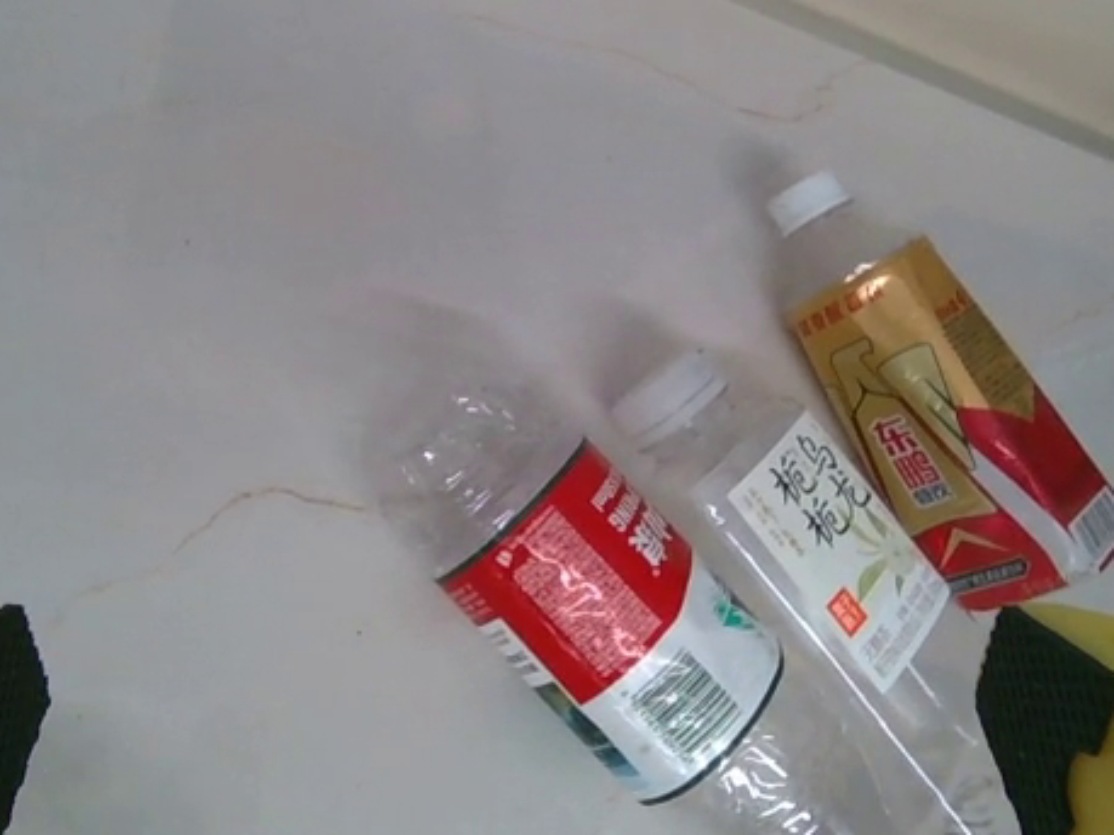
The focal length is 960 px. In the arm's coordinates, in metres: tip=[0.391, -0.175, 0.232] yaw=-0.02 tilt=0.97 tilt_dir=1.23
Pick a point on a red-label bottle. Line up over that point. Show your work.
Red-label bottle: at (598, 605)
Going straight down, the gripper lands at: (191, 727)
Offset right in the image ≈ 0.100 m
Offset up in the image ≈ 0.030 m
Image right, in the arm's axes = (cos(yaw), sin(yaw)) = (cos(-0.02), sin(-0.02)) = (1.000, -0.020)
Image up, in the arm's axes = (-sin(yaw), cos(yaw)) = (0.020, 1.000)
Move = offset right · image right + offset up · image up = 0.100 · (1.000, -0.020) + 0.030 · (0.020, 1.000) = (0.101, 0.028) m
Target = tip + move = (0.391, -0.175) + (0.101, 0.028) = (0.492, -0.147) m
Length of the move = √(0.101² + 0.028²) = 0.105 m
Already lined up (within 0.02 m)? 0.105 ≥ 0.02, so no
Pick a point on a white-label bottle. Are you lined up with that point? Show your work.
White-label bottle: at (816, 532)
Going straight down, the gripper lands at: (191, 727)
Offset right in the image ≈ 0.187 m
Offset up in the image ≈ 0.059 m
Image right, in the arm's axes = (cos(yaw), sin(yaw)) = (cos(-0.02), sin(-0.02)) = (1.000, -0.020)
Image up, in the arm's axes = (-sin(yaw), cos(yaw)) = (0.020, 1.000)
Move = offset right · image right + offset up · image up = 0.187 · (1.000, -0.020) + 0.059 · (0.020, 1.000) = (0.188, 0.055) m
Target = tip + move = (0.391, -0.175) + (0.188, 0.055) = (0.579, -0.120) m
Length of the move = √(0.188² + 0.055²) = 0.196 m
Lined up (within 0.02 m)? 0.196 ≥ 0.02, so no
